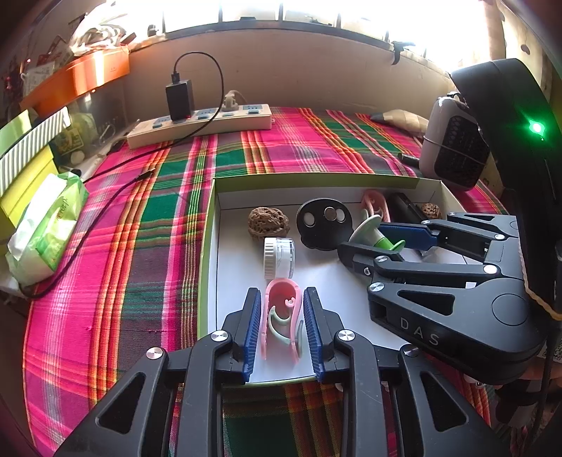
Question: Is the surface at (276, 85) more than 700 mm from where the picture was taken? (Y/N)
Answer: N.

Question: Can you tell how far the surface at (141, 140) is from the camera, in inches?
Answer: 11.2 in.

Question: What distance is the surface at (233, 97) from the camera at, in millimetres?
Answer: 313 mm.

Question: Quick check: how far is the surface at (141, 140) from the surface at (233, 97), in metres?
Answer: 0.174 m.

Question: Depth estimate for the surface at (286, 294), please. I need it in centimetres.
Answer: 12.6 cm.

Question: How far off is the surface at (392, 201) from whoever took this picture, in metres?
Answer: 0.188 m.

